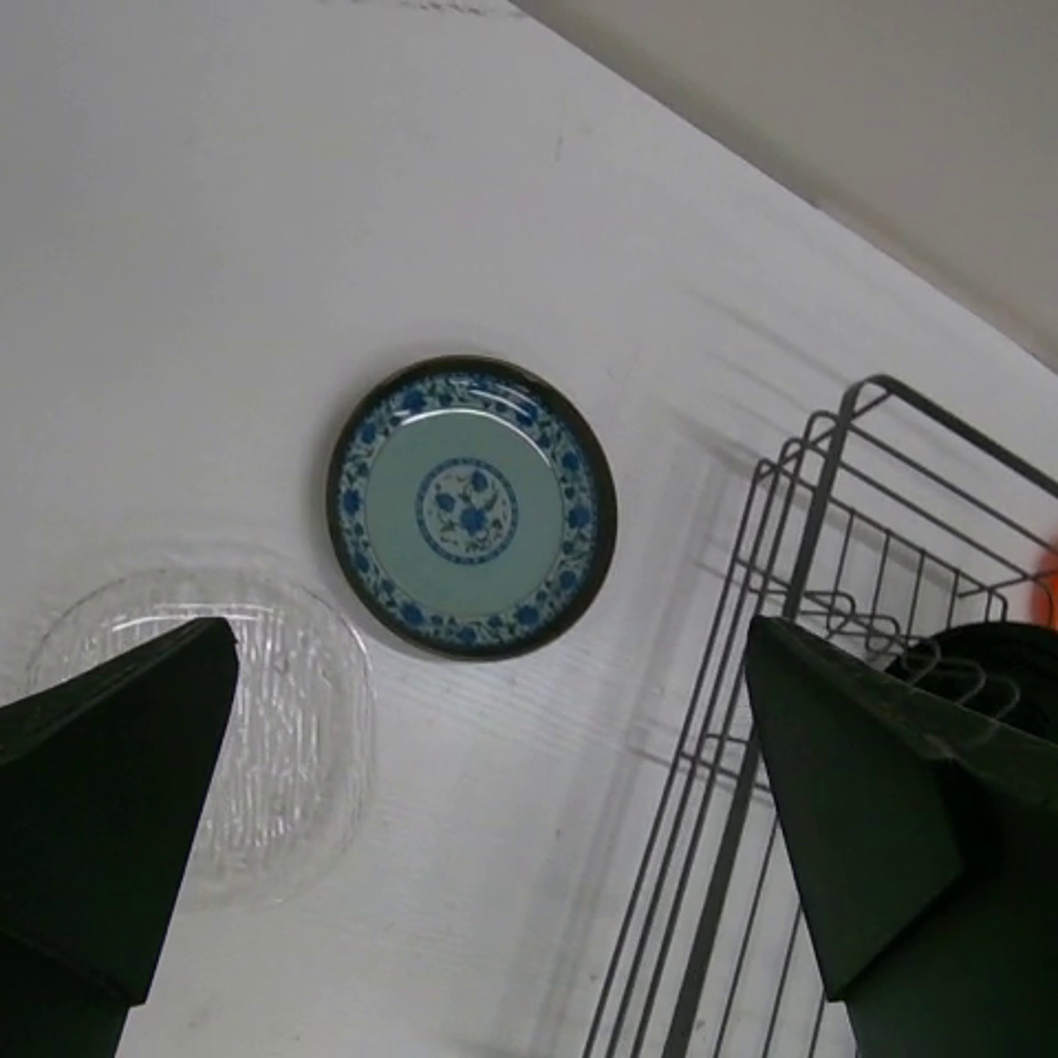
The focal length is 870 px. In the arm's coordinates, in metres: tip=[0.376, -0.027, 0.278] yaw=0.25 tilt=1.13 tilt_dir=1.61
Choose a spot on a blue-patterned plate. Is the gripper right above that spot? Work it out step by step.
Blue-patterned plate: at (470, 508)
Spot straight below the gripper: (272, 683)
Gap right in the image ≈ 0.091 m
Gap up in the image ≈ 0.087 m
Image right, in the arm's axes = (cos(yaw), sin(yaw)) = (cos(0.25), sin(0.25)) = (0.969, 0.247)
Image up, in the arm's axes = (-sin(yaw), cos(yaw)) = (-0.247, 0.969)
Move = gap right × image right + gap up × image up = 0.091 × (0.969, 0.247) + 0.087 × (-0.247, 0.969) = (0.067, 0.107) m
Target = tip + move = (0.376, -0.027) + (0.067, 0.107) = (0.443, 0.080) m
Distance to move = √(0.067² + 0.107²) = 0.126 m
Lined up (within 0.02 m)? 0.126 ≥ 0.02, so no
